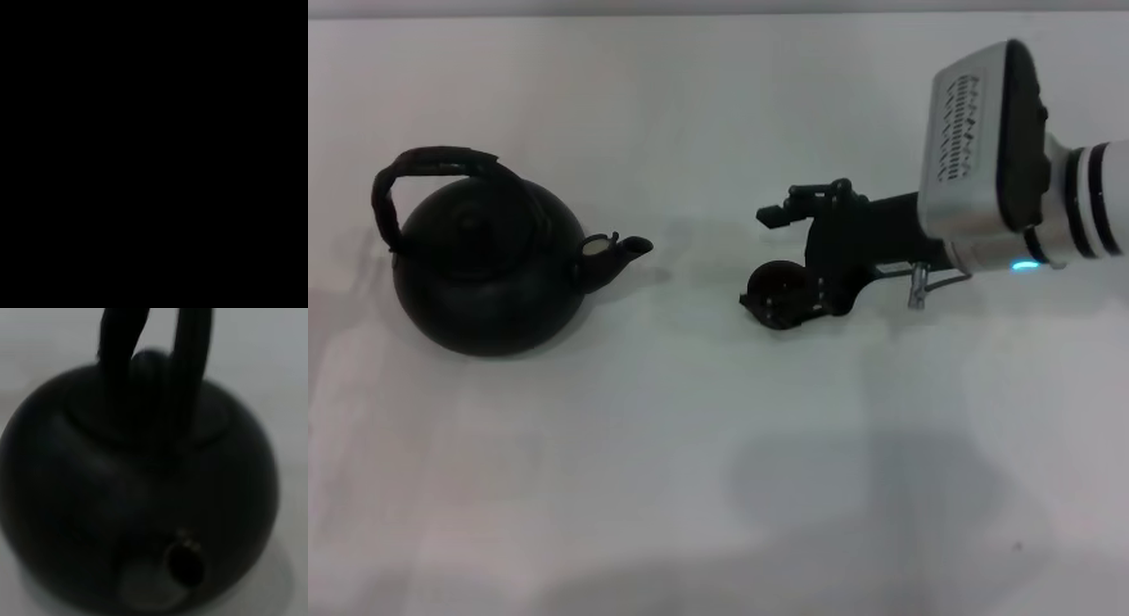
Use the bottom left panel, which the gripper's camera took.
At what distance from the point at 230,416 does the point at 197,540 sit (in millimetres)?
59

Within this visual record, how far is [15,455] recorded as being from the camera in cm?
29.4

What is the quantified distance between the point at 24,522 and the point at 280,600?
0.132 metres

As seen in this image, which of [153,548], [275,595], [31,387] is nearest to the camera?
[153,548]

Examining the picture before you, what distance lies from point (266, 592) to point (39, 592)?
0.110 meters

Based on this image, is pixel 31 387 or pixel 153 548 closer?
pixel 153 548

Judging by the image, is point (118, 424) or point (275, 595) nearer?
point (118, 424)

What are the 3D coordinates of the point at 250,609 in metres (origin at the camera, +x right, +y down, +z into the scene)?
(0.046, 0.070, 0.330)

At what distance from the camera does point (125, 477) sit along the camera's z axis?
268 millimetres

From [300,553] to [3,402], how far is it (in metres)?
0.215

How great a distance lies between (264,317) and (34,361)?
0.224 m

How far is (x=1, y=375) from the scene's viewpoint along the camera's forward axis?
1.597 feet

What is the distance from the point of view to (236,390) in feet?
1.671

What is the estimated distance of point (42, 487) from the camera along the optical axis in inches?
11.04

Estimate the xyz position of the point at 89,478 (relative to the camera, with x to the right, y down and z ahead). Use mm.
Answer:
(-25, 7, 272)

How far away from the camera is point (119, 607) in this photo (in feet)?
0.928

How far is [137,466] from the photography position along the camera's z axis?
10.57 inches

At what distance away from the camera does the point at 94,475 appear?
0.891 feet

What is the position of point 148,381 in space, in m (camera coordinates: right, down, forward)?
(-0.002, -0.033, 0.286)

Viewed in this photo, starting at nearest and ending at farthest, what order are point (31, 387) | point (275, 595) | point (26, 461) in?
point (26, 461) < point (275, 595) < point (31, 387)

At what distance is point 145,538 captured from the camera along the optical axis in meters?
0.258

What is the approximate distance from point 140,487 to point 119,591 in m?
0.041

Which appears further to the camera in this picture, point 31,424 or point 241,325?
point 241,325
